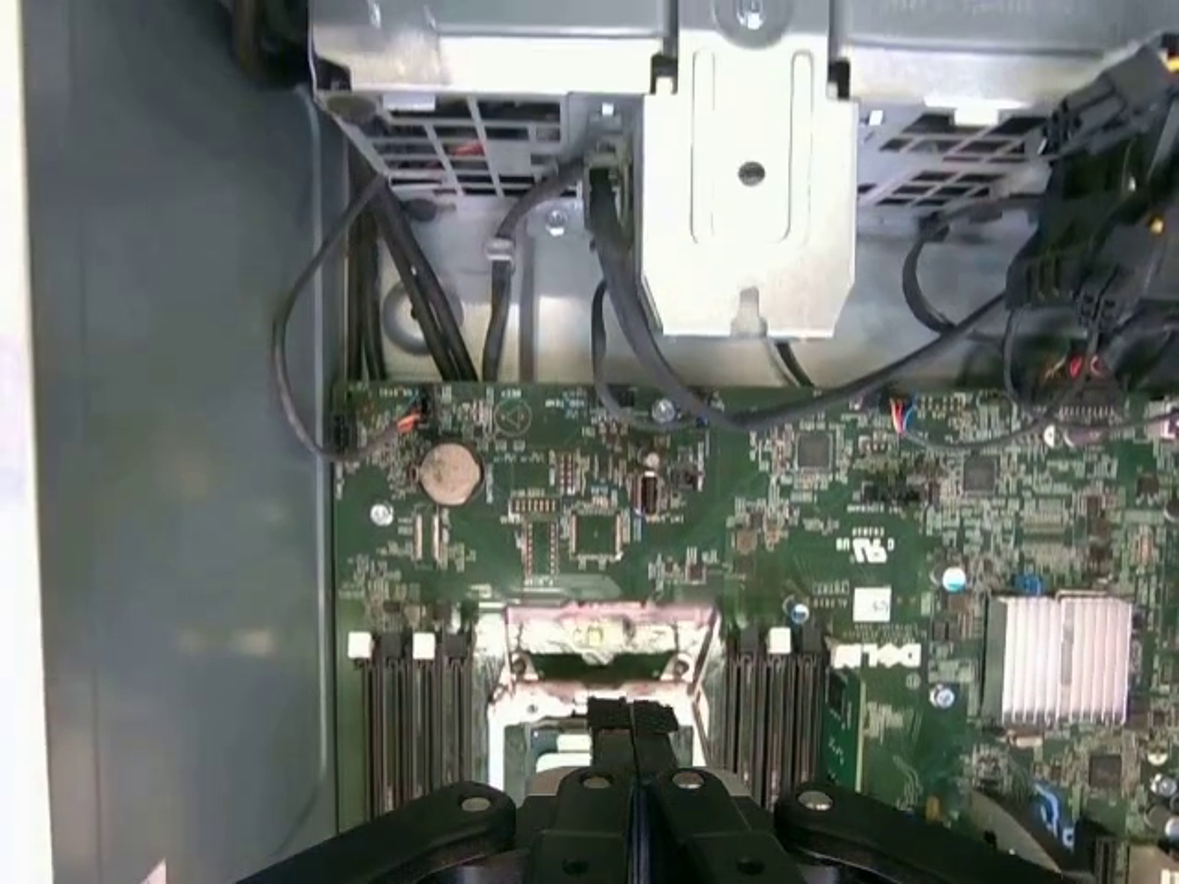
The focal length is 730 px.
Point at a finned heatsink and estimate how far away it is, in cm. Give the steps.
Position in the image: (1058, 652)
Opposite edges: (986, 662), (1128, 662)
Size in pixels = 1128 − 986 = 142 px
Real size ≈ 4.9 cm
Distance from the camera = focal length × real size / size in pixels = 730 × 4.9 / 142 = 25.2 cm
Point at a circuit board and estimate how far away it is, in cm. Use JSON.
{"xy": [824, 523], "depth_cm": 25.4}
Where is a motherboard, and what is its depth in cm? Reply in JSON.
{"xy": [931, 630], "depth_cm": 25.7}
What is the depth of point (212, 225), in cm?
16.9
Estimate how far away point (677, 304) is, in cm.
16.4
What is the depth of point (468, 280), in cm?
26.2
